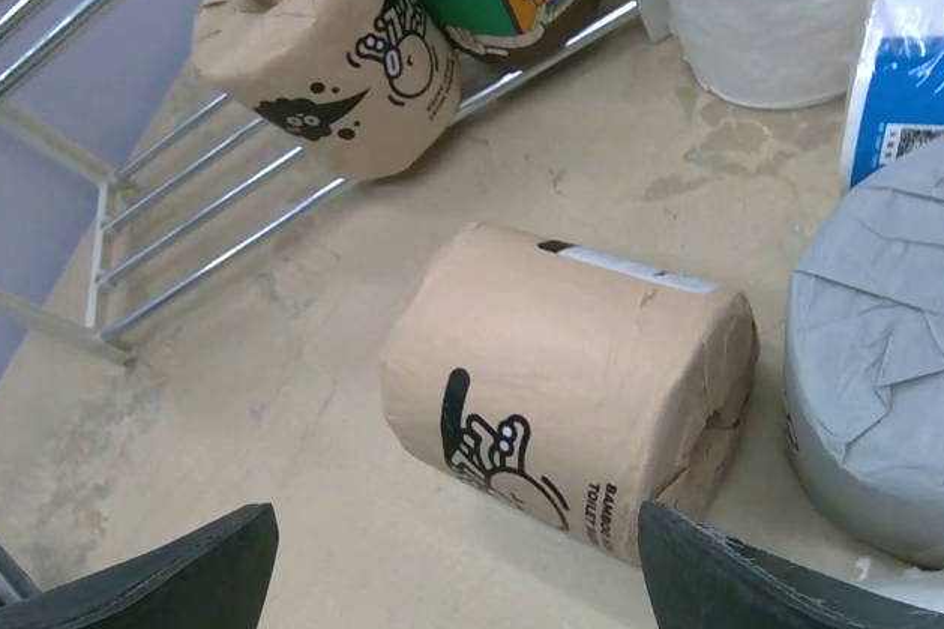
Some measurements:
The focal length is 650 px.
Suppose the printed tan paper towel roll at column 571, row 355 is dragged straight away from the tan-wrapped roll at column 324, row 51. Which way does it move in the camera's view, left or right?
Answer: right
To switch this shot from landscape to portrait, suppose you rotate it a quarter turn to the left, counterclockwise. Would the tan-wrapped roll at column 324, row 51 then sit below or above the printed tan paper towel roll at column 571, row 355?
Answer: below
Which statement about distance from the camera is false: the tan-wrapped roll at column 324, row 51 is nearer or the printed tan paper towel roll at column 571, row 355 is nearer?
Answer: the tan-wrapped roll is nearer
